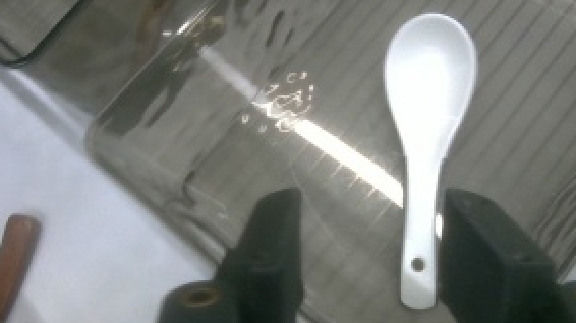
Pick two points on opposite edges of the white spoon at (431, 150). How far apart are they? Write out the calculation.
Real span ≈ 13.4 cm
Edges: (431, 15), (431, 305)
Span in the image = 305 - 15 = 290 px
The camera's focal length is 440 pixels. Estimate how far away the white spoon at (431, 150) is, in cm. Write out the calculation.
Depth = focal length * real span / span in the image = 440 * 13.4 / 290 = 20.3 cm
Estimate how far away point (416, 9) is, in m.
0.236
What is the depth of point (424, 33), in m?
0.206
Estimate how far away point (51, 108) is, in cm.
24.5
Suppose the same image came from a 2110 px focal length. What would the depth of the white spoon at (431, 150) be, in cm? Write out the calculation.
Depth = focal length * real span / span in the image = 2110 * 13.4 / 290 = 97.5 cm
